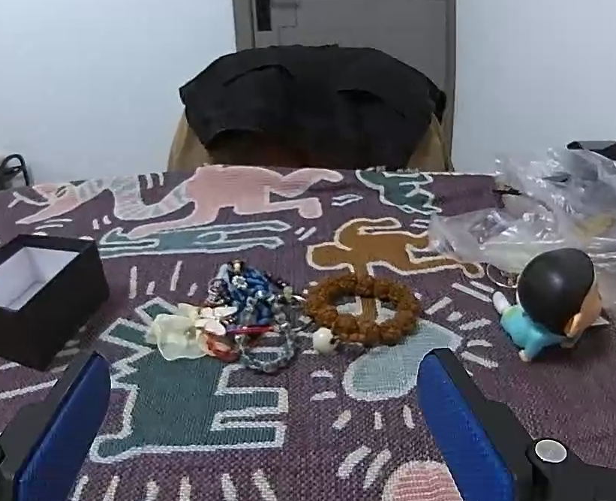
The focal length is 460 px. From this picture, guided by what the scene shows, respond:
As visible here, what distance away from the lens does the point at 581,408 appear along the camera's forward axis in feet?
0.92

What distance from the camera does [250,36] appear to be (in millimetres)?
1667

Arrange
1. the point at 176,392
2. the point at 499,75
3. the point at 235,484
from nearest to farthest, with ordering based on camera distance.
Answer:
1. the point at 235,484
2. the point at 176,392
3. the point at 499,75

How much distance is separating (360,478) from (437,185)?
1.468ft

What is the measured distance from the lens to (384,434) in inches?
11.05

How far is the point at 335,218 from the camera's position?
1.818ft

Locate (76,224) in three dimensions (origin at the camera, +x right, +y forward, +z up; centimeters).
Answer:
(-30.7, 56.2, 3.4)

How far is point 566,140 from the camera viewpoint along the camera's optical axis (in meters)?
1.06

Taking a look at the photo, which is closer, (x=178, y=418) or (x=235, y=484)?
(x=235, y=484)

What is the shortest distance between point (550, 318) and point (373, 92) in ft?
2.01

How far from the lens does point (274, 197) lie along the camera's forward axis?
0.61 metres

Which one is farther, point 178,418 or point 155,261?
point 155,261

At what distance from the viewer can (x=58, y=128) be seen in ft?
5.83

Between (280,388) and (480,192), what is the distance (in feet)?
1.35

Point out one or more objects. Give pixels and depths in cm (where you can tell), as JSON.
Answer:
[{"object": "patterned blanket", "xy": [256, 469], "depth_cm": 25.8}, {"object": "brown bead bracelet", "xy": [361, 303]}, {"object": "black jacket", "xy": [316, 108], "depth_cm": 83.2}, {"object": "crumpled clear plastic bag", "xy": [578, 221]}]

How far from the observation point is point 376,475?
0.826 feet

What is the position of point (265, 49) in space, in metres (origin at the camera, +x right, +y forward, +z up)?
(-0.079, 0.869, 0.403)

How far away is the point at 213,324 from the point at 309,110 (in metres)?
0.58
